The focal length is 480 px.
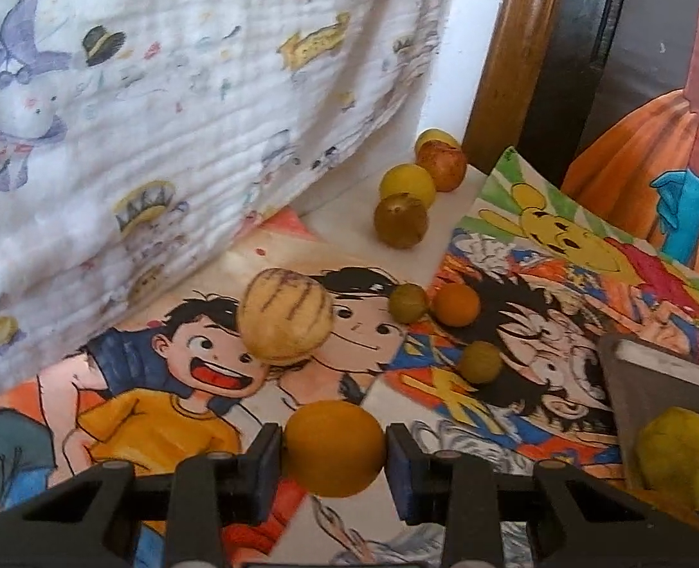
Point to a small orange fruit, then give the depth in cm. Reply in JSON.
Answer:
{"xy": [334, 447], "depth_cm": 12.7}

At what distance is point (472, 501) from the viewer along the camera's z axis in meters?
0.078

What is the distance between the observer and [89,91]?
0.138 meters

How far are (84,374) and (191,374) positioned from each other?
0.188ft

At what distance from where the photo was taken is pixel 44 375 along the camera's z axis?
0.195m

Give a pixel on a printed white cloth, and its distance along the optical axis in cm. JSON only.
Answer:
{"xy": [103, 83], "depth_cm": 14.2}

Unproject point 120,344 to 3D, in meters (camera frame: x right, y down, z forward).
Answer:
(-0.120, 0.030, 0.228)

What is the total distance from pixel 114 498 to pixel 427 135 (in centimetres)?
59.3

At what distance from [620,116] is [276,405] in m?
0.792

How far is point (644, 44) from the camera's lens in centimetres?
63.5

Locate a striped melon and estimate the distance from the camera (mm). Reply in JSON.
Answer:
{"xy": [283, 317], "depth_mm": 236}

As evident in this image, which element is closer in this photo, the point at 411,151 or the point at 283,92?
the point at 283,92

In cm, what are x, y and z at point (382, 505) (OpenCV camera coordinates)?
(1.5, 9.7, 19.4)

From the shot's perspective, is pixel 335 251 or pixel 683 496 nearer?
pixel 683 496

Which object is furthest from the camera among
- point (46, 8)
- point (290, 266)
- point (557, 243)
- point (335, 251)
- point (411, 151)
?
point (411, 151)

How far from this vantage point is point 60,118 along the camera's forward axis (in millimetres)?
132

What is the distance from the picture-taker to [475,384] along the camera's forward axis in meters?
0.283

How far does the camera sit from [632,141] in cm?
72.2

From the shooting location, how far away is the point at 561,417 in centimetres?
27.6

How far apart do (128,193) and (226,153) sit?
0.212ft
